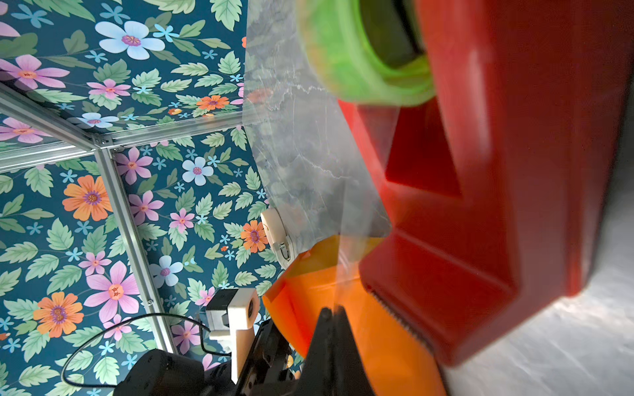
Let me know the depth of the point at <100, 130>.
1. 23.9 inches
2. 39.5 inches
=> 1
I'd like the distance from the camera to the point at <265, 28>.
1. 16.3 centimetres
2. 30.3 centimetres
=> 2
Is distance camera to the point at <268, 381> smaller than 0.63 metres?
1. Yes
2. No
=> 1
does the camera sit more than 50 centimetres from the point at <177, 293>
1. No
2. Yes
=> 2
